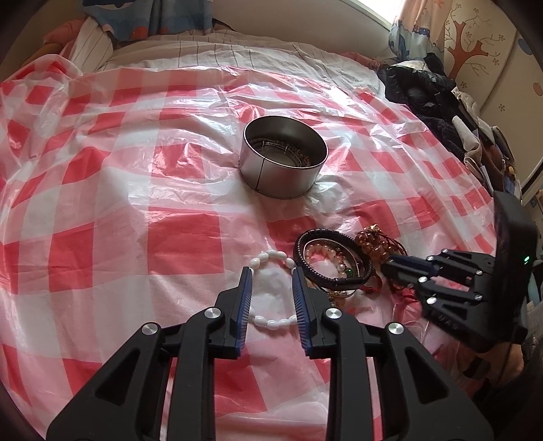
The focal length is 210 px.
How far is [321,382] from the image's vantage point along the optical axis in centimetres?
12.5

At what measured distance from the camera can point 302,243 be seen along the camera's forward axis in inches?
7.64

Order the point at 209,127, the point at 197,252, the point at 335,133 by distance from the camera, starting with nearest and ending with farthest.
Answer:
the point at 197,252
the point at 209,127
the point at 335,133

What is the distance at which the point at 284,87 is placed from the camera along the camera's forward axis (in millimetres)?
416

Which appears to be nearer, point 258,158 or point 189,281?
point 189,281

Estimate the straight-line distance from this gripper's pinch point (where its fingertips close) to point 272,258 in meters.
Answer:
0.049

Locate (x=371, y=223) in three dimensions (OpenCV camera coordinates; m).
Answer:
(0.121, 0.003, 0.228)

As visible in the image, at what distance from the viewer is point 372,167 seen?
29.3cm

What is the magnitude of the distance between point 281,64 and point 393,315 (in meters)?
0.688

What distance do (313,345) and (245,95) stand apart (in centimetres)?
38.6

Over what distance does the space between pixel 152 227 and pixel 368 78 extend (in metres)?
1.000

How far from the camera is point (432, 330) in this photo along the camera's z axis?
160 mm

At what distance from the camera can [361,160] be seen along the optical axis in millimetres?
297

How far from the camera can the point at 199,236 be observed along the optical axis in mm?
152

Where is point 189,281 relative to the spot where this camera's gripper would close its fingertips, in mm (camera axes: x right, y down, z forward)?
(-55, 7, 3)

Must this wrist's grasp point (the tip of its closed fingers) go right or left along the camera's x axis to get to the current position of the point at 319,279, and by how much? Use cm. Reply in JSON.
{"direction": "right", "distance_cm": 4.1}

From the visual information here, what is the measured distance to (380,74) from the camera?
0.732 m

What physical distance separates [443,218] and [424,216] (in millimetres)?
35

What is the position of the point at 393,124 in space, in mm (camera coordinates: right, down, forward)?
(349, -272, 468)

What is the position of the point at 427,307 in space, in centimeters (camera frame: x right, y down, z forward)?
(12.6, 6.9, 12.1)

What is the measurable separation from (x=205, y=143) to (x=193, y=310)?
7.59 inches

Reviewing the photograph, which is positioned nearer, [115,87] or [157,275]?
[157,275]

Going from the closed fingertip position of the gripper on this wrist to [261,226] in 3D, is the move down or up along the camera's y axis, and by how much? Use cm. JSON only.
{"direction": "up", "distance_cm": 3.0}

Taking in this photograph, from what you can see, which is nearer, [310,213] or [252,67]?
[310,213]

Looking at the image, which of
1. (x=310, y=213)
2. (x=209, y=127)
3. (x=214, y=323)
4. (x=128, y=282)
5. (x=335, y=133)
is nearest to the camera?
(x=214, y=323)

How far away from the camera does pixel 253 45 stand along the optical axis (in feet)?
1.865

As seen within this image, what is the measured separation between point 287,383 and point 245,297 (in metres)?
0.088
